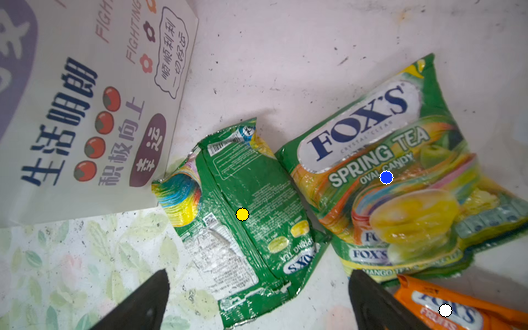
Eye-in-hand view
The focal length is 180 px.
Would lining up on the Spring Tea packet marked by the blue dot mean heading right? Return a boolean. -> True
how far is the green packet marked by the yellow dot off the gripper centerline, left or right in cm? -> left: 1.5
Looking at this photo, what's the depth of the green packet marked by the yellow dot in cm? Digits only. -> 15.8
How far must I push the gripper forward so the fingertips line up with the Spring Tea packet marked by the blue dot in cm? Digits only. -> 5.4
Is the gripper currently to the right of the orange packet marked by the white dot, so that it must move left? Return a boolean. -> False
